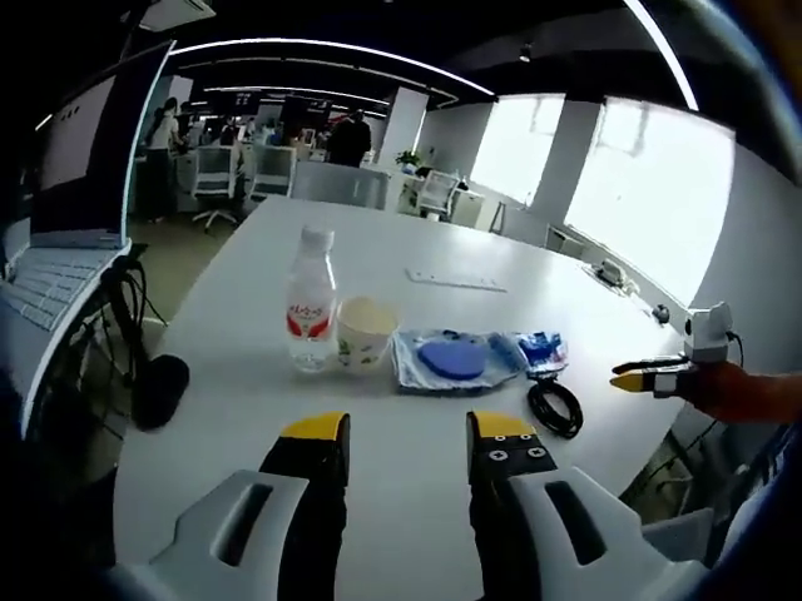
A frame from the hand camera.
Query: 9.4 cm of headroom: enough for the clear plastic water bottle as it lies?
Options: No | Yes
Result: No
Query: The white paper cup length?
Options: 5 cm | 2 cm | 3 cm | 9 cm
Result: 9 cm
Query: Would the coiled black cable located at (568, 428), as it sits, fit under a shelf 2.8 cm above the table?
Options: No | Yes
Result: Yes
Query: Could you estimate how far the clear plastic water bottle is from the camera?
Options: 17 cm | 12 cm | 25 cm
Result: 25 cm
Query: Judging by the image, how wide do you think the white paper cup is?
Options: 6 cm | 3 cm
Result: 6 cm
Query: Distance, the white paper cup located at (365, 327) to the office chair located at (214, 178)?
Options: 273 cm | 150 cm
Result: 273 cm
